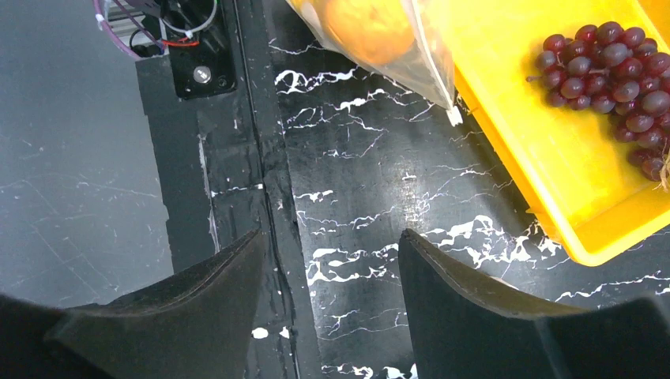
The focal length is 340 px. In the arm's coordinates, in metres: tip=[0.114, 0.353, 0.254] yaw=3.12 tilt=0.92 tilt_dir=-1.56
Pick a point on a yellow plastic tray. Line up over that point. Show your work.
Yellow plastic tray: at (599, 207)
Where the gripper would land: (340, 220)
Offset right in the picture ≈ 0.287 m
Offset up in the picture ≈ 0.011 m
Picture right, in the arm's axes = (cos(yaw), sin(yaw)) = (cos(3.12), sin(3.12)) = (-1.000, 0.022)
Picture up, in the arm's axes = (-sin(yaw), cos(yaw)) = (-0.022, -1.000)
Move = offset right × picture right + offset up × picture up = 0.287 × (-1.000, 0.022) + 0.011 × (-0.022, -1.000) = (-0.287, -0.005) m
Target = tip + move = (0.114, 0.353) + (-0.287, -0.005) = (-0.173, 0.348) m
Distance to move = √((-0.287)² + (-0.005)²) = 0.287 m
Lined up before moving (within 0.02 m)? 0.287 ≥ 0.02, so no
